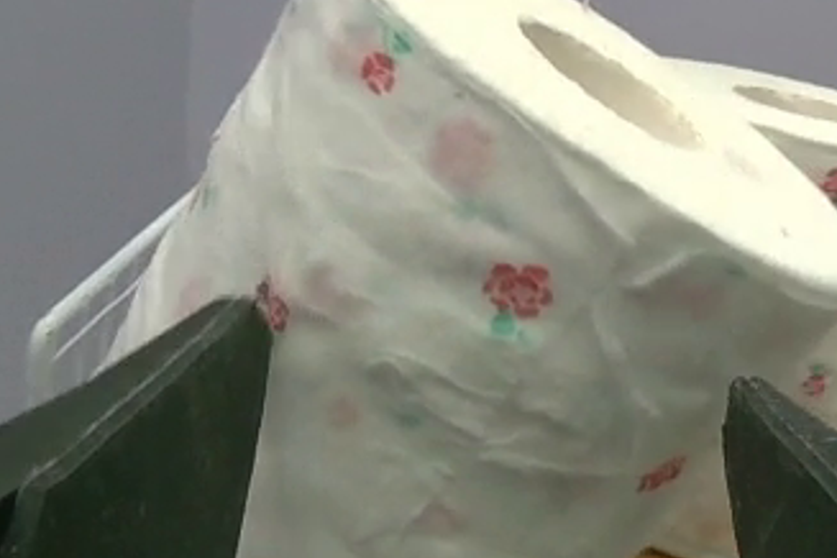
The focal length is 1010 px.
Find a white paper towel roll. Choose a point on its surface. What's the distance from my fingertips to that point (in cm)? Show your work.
Where the fingertips would meet: at (491, 402), depth ≈ 14.9 cm
White paper towel roll: at (518, 257), depth ≈ 13.5 cm
Forward = object depth - fingertip depth = 13.5 - 14.9 = -1.4 cm
Right of the fingertips ≈ 0.4 cm
Down from the fingertips ≈ -2.1 cm
Total distance = √(forward² + right² + down²) = √((-1.4)² + 0.4² + (-2.1)²) = 2.6 cm
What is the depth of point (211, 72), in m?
0.642
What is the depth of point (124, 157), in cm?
61.7
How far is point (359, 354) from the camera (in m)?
0.145
